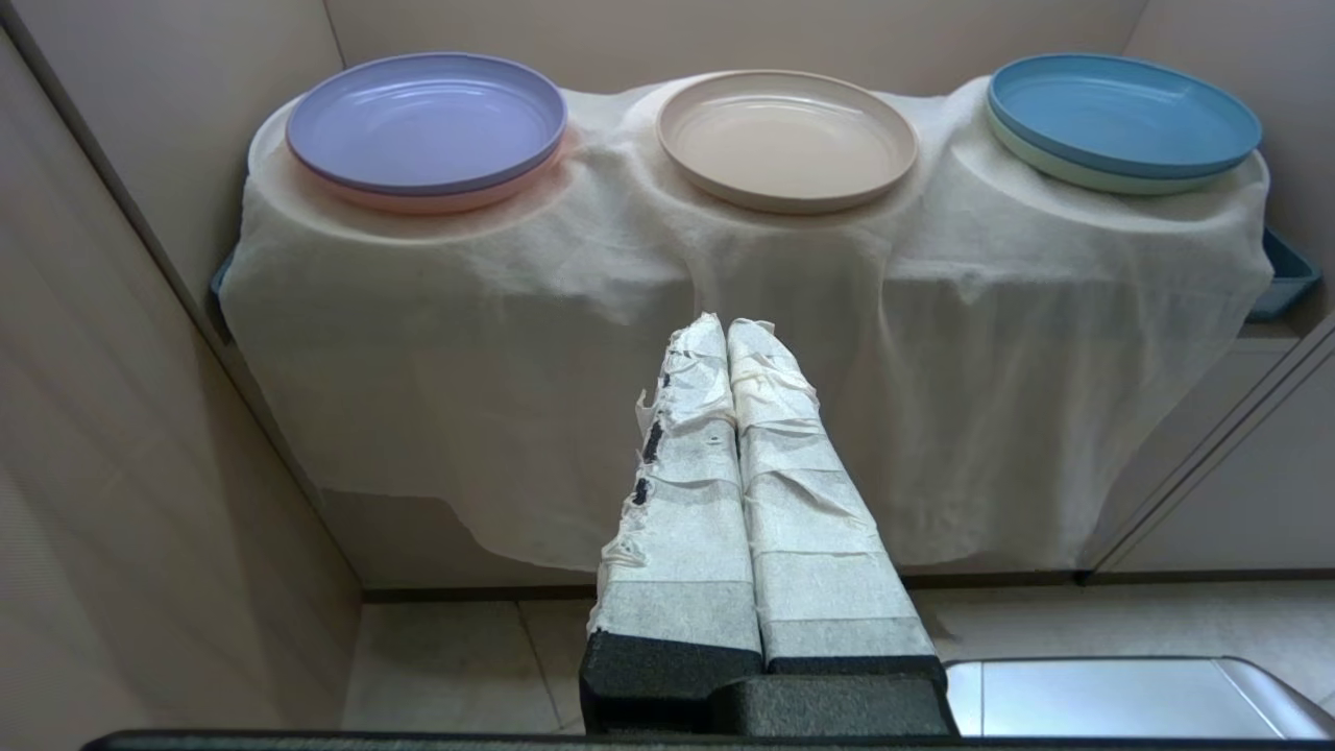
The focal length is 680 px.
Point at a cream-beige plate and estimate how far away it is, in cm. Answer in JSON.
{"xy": [785, 139], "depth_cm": 53.7}
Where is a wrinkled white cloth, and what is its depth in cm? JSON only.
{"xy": [1008, 309], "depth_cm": 48.3}
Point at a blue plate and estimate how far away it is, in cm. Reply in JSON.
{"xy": [1114, 113], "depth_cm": 56.5}
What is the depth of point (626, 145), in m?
0.523
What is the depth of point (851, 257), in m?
0.462
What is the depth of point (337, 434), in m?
0.523
